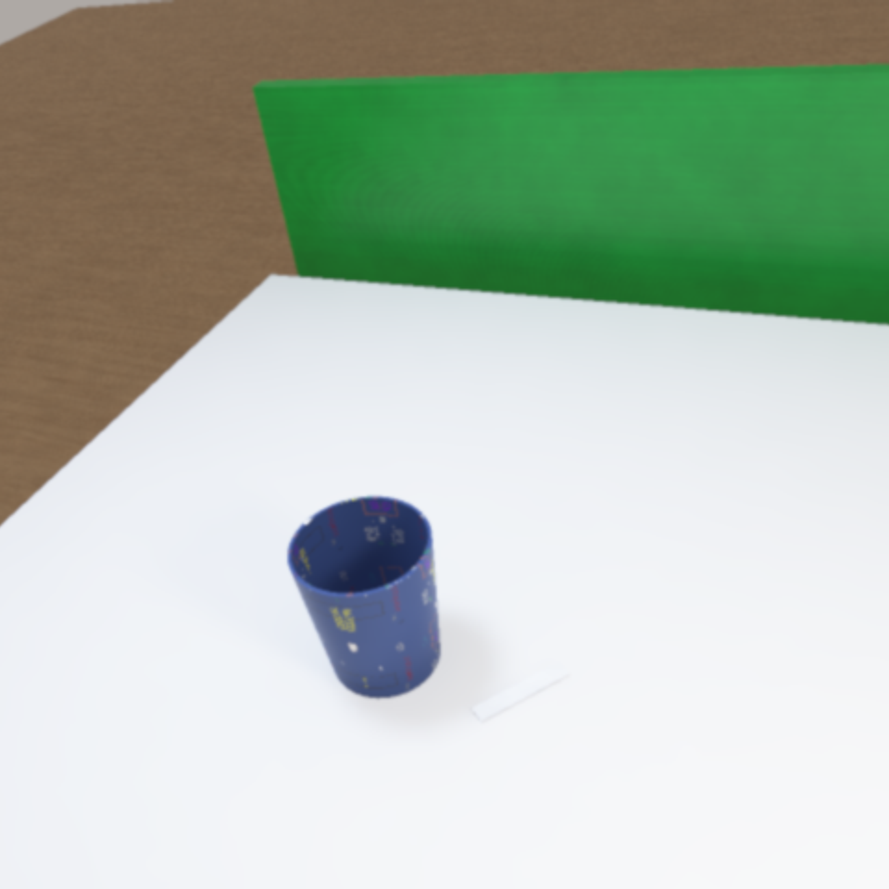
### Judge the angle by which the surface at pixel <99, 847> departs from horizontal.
Roughly 0°.

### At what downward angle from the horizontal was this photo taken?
Roughly 36°.

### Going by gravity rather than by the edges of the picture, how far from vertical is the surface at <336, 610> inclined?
Roughly 5°.

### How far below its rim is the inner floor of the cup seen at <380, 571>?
Roughly 0.089m.

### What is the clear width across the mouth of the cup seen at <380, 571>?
Roughly 0.081m.

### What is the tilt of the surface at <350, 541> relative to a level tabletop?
Roughly 85°.

